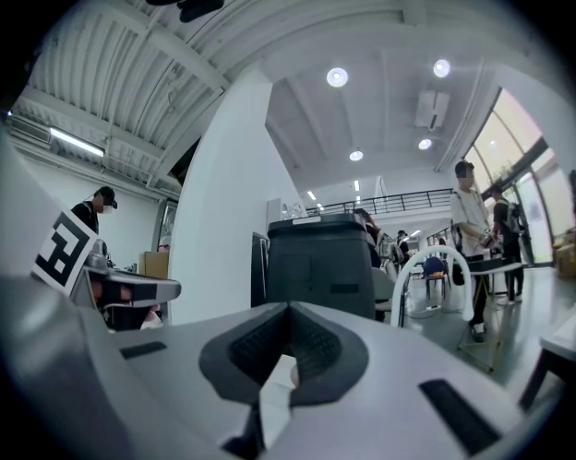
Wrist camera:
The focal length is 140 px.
**Which lies at a shorter distance from the camera: the surface at (x=291, y=283) or the surface at (x=380, y=293)?**
The nearer one is the surface at (x=291, y=283).

**What distance is the surface at (x=283, y=148) from the camera at (feet)? No need to be exact.**
Roughly 18 feet.

**If you measured straight from the surface at (x=337, y=192) to the surface at (x=307, y=135) with a ruler, what would you get (feet)? No need to be exact.**
About 9 feet.

**How much extra distance from the camera does the surface at (x=337, y=192) have compared with the surface at (x=229, y=293) (feet)? No need to be exact.**
I'd say 18 feet.

**is the surface at (x=307, y=135) closer than 8.9 feet to the camera**
no

**So how far is the surface at (x=380, y=293) from the surface at (x=283, y=148) (feet)? No need to be exact.**
That's roughly 20 feet.

**Report the depth value at the surface at (x=359, y=162). Use feet. No need to be exact.**
I'd estimate 17 feet.

